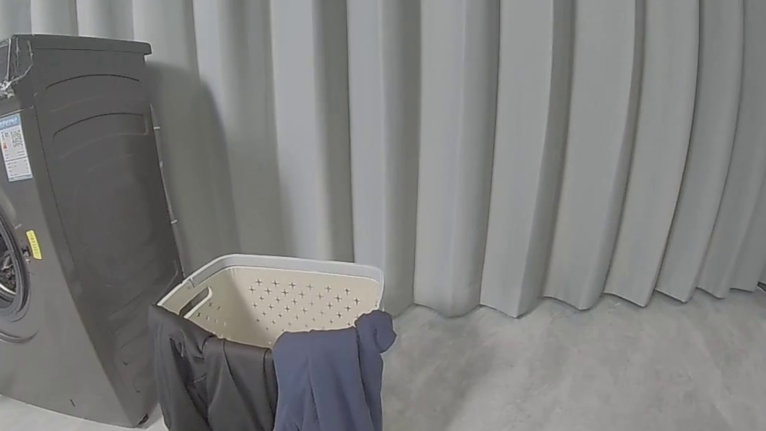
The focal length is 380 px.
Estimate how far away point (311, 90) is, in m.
0.864
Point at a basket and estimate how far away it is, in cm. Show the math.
Location: (241, 297)
Endpoints: (165, 295), (376, 309)
Size in the image = sqrt((376 - 165)**2 + (309 - 295)**2) = 211 px
True size ~ 40.7 cm
Depth = focal length * true size / size in the image = 380 * 40.7 / 211 = 73.3 cm
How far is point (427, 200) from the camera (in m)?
1.031
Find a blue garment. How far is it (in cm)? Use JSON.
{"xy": [328, 429], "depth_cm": 51.0}
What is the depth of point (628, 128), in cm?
89.2
